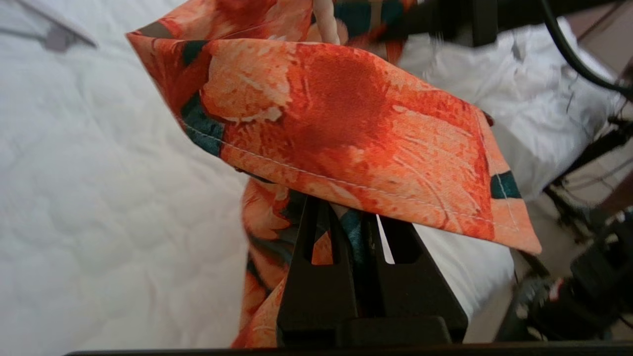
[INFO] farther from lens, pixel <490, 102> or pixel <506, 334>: pixel <490, 102>
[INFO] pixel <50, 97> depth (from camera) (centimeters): 49.5
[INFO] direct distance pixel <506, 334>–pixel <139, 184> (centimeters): 62.4
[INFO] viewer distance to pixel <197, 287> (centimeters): 43.0
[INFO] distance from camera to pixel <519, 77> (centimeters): 104.8
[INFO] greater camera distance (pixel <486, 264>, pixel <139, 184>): pixel <486, 264>
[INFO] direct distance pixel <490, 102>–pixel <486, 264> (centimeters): 62.4
